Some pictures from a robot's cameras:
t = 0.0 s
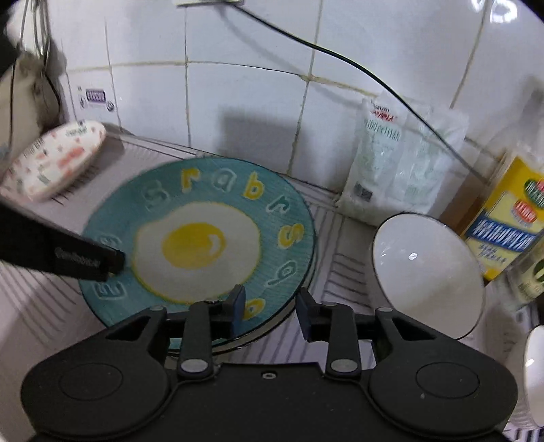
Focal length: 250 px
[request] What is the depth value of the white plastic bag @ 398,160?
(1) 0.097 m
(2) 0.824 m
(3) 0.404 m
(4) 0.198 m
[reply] (4)
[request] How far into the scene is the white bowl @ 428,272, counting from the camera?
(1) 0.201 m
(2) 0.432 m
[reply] (1)
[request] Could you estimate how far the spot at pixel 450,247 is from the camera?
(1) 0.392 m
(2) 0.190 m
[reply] (2)
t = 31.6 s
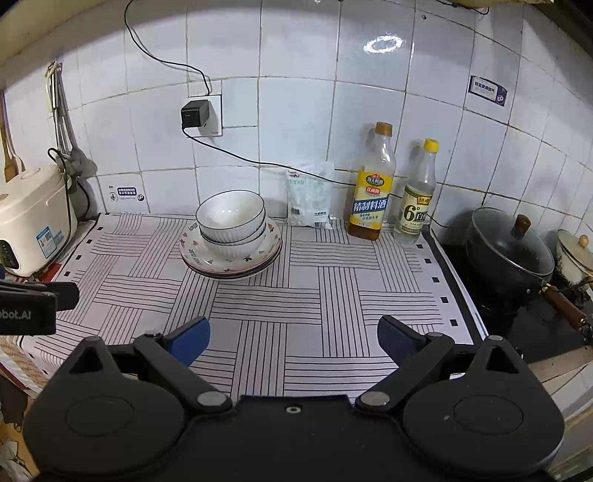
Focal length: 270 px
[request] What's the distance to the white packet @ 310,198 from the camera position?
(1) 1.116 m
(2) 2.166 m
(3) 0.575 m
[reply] (3)
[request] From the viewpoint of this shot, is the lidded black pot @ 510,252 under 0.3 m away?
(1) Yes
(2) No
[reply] (2)
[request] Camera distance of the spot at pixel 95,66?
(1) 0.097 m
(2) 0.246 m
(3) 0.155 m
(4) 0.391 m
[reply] (4)
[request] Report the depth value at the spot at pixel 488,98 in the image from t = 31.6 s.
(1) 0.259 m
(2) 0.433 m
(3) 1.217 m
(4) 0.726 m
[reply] (2)
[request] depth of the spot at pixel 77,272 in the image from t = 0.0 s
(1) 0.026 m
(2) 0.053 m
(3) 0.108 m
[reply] (3)
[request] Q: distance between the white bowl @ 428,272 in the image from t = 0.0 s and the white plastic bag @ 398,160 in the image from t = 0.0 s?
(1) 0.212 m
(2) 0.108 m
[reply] (2)
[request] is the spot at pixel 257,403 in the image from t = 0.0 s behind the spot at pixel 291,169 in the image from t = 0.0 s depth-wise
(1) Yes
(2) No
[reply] (2)
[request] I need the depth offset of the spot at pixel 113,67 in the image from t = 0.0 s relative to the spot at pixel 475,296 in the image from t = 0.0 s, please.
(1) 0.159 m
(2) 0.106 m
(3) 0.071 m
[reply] (2)
